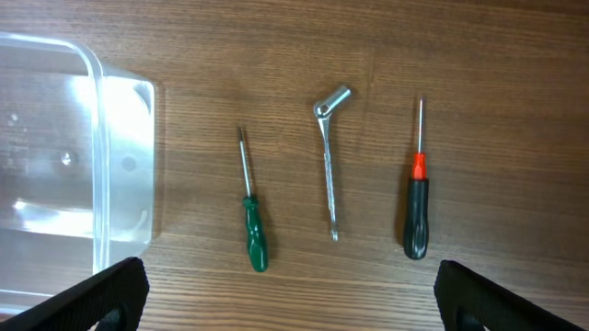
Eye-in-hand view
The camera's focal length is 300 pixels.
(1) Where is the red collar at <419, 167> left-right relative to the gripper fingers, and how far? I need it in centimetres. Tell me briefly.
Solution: Maybe 11.2 centimetres to the right.
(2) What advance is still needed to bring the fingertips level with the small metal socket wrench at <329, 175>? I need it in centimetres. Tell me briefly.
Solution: 17.8 centimetres or so.
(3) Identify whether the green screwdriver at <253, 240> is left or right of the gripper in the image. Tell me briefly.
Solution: The answer is left.
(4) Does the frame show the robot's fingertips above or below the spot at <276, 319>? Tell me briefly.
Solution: The robot's fingertips appear above the spot at <276, 319> in the frame.
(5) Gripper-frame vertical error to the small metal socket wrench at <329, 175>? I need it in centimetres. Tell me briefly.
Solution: Go 5.4 centimetres down.
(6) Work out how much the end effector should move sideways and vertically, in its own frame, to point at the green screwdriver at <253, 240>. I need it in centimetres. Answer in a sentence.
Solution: Move the gripper 3.7 centimetres to the left and 10.9 centimetres down.
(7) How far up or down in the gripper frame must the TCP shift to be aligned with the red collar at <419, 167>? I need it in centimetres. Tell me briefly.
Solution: Move the gripper 4.1 centimetres down.
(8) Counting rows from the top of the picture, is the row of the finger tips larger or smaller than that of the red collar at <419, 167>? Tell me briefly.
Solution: The row number is larger for the finger tips.
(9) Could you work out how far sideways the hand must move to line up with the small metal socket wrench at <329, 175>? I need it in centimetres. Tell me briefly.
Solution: Around 3.3 centimetres to the right.
